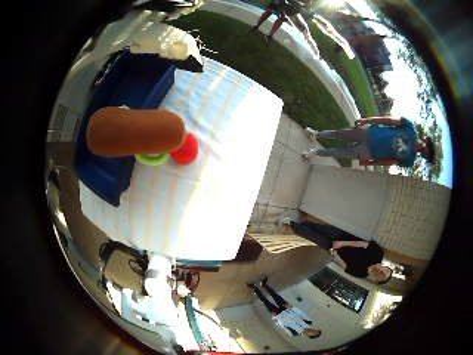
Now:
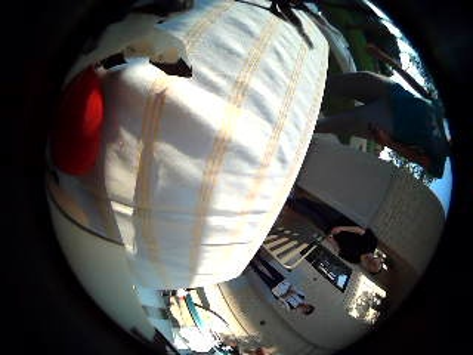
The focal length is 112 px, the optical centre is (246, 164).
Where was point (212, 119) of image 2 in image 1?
[223, 152]
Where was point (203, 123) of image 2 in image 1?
[220, 154]
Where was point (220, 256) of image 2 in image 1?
[221, 220]
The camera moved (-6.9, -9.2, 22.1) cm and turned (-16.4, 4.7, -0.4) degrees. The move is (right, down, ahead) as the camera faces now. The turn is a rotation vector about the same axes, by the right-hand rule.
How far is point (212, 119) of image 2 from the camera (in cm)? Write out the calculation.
Match in image 1: (223, 152)
Lens distortion: small
Without the rotation = (223, 152) rotated by (16.4, -4.7, 0.4) degrees = (211, 117)
Shift in y = 117 − 119 = -2 px, too small to triangulate
Depth ≈ 9.4 cm
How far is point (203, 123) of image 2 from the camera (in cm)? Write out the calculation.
Match in image 1: (220, 154)
Lens distortion: small
Without the rotation = (220, 154) rotated by (16.4, -4.7, 0.4) degrees = (208, 119)
Shift in x = 208 − 203 = 5 px, too small to triangulate
Depth ≈ 9.2 cm
